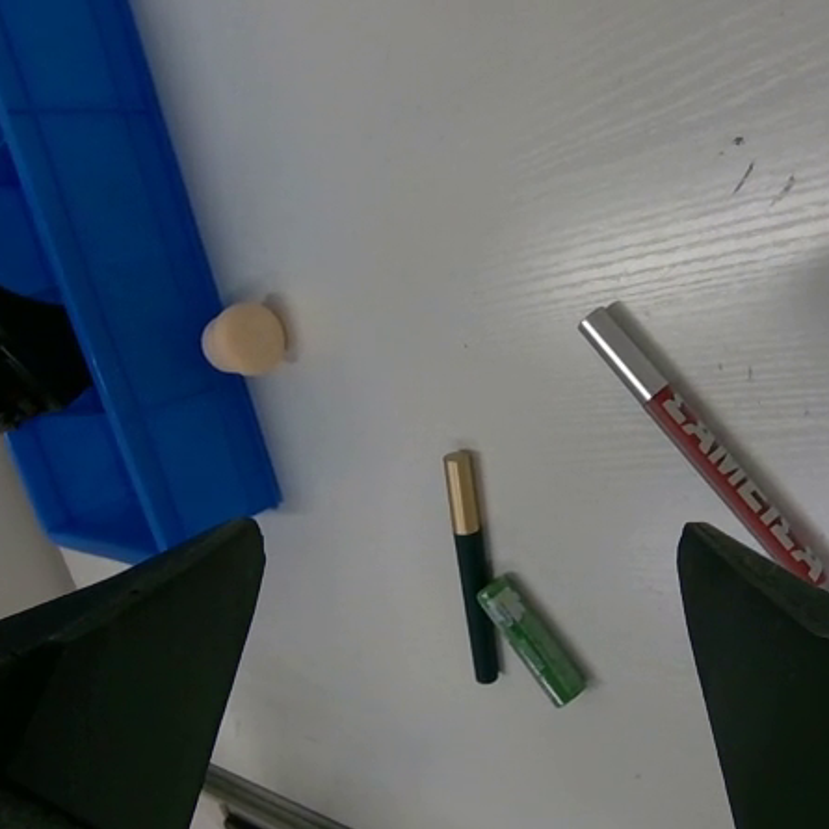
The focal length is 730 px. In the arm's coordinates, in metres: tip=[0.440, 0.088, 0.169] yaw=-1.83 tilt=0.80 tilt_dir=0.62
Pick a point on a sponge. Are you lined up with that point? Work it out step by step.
Sponge: at (242, 335)
Spot straight below the gripper: (745, 366)
Error right in the image ≈ -0.263 m
Error up in the image ≈ -0.025 m (as if seen from straight overhead; perspective puts the point's pixel above the landing spot)
Image right, in the arm's axes = (cos(yaw), sin(yaw)) = (cos(-1.83), sin(-1.83)) = (-0.256, -0.967)
Image up, in the arm's axes = (-sin(yaw), cos(yaw)) = (0.967, -0.256)
Move = error right × image right + error up × image up = -0.263 × (-0.256, -0.967) + (-0.025) × (0.967, -0.256) = (0.043, 0.261) m
Target = tip + move = (0.440, 0.088) + (0.043, 0.261) = (0.483, 0.349) m
Length of the move = √(0.043² + 0.261²) = 0.265 m
Lined up (within 0.02 m)? 0.265 ≥ 0.02, so no
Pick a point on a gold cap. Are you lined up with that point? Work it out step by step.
Gold cap: at (461, 493)
Spot straight below the gripper: (745, 366)
Error right in the image ≈ -0.125 m
Error up in the image ≈ -0.086 m
Image right, in the arm's axes = (cos(yaw), sin(yaw)) = (cos(-1.83), sin(-1.83)) = (-0.256, -0.967)
Image up, in the arm's axes = (-sin(yaw), cos(yaw)) = (0.967, -0.256)
Move = error right × image right + error up × image up = -0.125 × (-0.256, -0.967) + (-0.086) × (0.967, -0.256) = (-0.051, 0.143) m
Target = tip + move = (0.440, 0.088) + (-0.051, 0.143) = (0.389, 0.231) m
Length of the move = √((-0.051)² + 0.143²) = 0.152 m
Lined up (within 0.02 m)? 0.152 ≥ 0.02, so no
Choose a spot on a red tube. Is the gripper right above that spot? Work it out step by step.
Red tube: at (712, 448)
Spot straight below the gripper: (745, 366)
Error right in the image ≈ -0.006 m
Error up in the image ≈ -0.032 m
Image right, in the arm's axes = (cos(yaw), sin(yaw)) = (cos(-1.83), sin(-1.83)) = (-0.256, -0.967)
Image up, in the arm's axes = (-sin(yaw), cos(yaw)) = (0.967, -0.256)
Move = error right × image right + error up × image up = -0.006 × (-0.256, -0.967) + (-0.032) × (0.967, -0.256) = (-0.029, 0.014) m
Target = tip + move = (0.440, 0.088) + (-0.029, 0.014) = (0.411, 0.102) m
Length of the move = √((-0.029)² + 0.014²) = 0.032 m
Lined up (within 0.02 m)? 0.032 ≥ 0.02, so no
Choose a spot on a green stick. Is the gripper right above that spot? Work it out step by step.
Green stick: at (534, 642)
Spot straight below the gripper: (745, 366)
Error right in the image ≈ -0.082 m
Error up in the image ≈ -0.153 m
Image right, in the arm's axes = (cos(yaw), sin(yaw)) = (cos(-1.83), sin(-1.83)) = (-0.256, -0.967)
Image up, in the arm's axes = (-sin(yaw), cos(yaw)) = (0.967, -0.256)
Move = error right × image right + error up × image up = -0.082 × (-0.256, -0.967) + (-0.153) × (0.967, -0.256) = (-0.127, 0.118) m
Target = tip + move = (0.440, 0.088) + (-0.127, 0.118) = (0.313, 0.206) m
Length of the move = √((-0.127)² + 0.118²) = 0.173 m
Lined up (within 0.02 m)? 0.173 ≥ 0.02, so no
